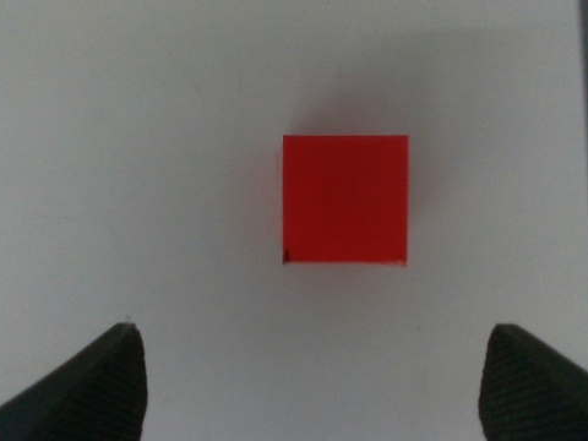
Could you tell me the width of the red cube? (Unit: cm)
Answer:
~4.8 cm.
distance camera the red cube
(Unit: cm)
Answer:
~21.2 cm.
